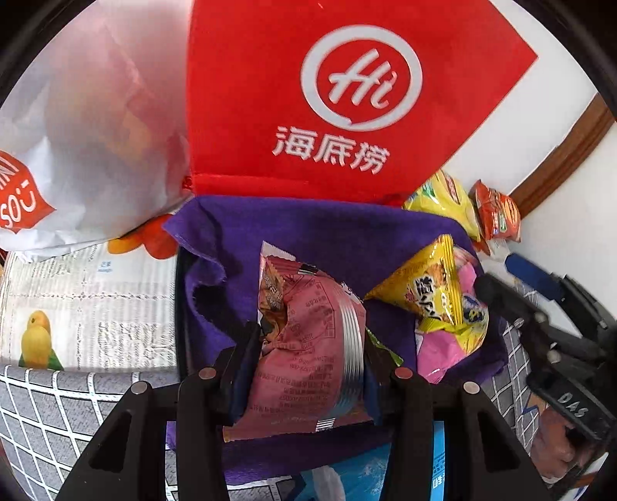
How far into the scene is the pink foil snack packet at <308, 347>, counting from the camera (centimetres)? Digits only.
8.5

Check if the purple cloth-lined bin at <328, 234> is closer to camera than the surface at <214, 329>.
No.

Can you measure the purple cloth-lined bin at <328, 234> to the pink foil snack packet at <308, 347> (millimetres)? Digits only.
162

